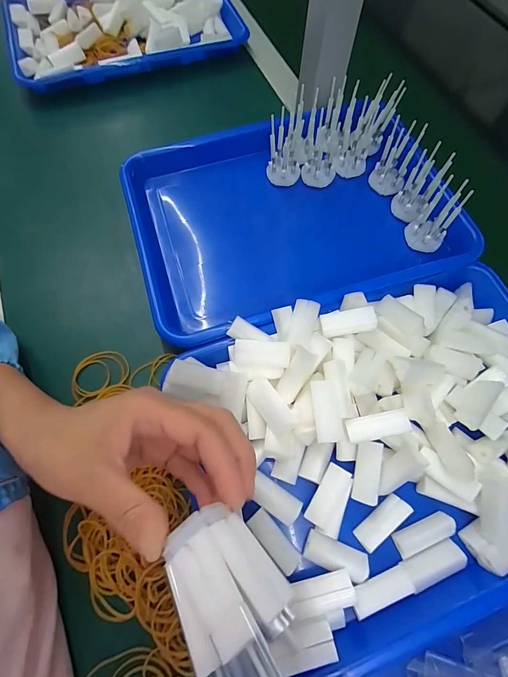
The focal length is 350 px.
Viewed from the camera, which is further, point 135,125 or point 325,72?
point 135,125

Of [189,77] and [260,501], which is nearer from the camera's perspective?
[260,501]

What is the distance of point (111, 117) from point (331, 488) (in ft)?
1.77

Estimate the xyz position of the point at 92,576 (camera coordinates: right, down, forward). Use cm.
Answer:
(-12.0, 17.6, 26.3)

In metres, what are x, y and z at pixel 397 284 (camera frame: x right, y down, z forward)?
(0.136, -0.052, 0.330)

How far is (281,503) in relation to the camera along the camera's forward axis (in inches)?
10.98

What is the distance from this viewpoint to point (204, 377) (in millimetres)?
280

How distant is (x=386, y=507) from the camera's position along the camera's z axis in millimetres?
277

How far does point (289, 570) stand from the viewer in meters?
0.26

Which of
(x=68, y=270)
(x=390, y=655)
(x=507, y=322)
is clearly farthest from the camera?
(x=68, y=270)

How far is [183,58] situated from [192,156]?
0.21 m

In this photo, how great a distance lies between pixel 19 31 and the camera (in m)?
0.51

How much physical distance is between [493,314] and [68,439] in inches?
14.46

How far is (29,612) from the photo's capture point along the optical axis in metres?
0.21

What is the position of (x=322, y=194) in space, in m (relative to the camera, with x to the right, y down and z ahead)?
(0.080, -0.169, 0.407)

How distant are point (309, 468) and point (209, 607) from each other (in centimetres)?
15.1

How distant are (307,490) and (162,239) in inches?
11.30

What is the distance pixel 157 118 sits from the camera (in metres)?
0.49

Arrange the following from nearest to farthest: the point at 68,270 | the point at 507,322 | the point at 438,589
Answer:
1. the point at 438,589
2. the point at 507,322
3. the point at 68,270

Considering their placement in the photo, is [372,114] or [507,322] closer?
[507,322]

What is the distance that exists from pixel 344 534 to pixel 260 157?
0.41 meters

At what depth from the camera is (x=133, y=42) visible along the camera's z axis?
1.663 feet

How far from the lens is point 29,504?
0.24 meters
